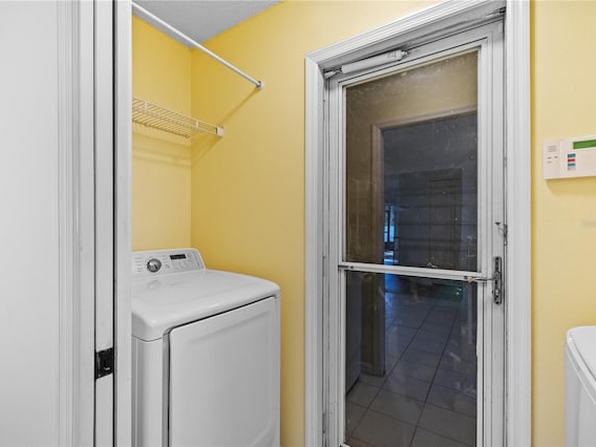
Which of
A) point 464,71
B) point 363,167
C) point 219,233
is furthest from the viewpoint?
point 219,233

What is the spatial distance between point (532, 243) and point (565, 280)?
0.48ft

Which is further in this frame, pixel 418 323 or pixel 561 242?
pixel 418 323

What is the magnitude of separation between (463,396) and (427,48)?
1.53 m

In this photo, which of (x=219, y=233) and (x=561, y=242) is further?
(x=219, y=233)

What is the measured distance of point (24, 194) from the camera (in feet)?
2.69

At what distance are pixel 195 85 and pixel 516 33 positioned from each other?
5.81 feet

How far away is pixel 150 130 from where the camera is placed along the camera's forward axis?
1847 millimetres

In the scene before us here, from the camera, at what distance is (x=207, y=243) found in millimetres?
2027

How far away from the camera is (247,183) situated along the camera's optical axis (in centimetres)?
185

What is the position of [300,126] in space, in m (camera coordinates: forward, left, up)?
(1.65, -0.01, 0.51)

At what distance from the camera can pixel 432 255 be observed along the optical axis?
1.42 meters

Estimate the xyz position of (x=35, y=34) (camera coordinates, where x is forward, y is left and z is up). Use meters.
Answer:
(0.78, 0.69, 0.49)

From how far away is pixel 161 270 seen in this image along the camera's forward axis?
1.68 metres

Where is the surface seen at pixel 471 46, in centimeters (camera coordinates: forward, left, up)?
(134, -72, 74)

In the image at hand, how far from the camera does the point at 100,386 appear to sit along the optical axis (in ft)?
2.36

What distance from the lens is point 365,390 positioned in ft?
5.31

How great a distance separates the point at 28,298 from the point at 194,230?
4.29 feet

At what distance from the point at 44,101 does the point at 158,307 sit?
722mm

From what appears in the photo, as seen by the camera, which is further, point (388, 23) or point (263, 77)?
point (263, 77)

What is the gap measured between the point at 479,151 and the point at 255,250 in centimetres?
120

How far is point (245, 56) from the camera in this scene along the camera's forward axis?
6.11 ft

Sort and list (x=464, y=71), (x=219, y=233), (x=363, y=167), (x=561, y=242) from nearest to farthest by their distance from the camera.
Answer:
(x=561, y=242), (x=464, y=71), (x=363, y=167), (x=219, y=233)
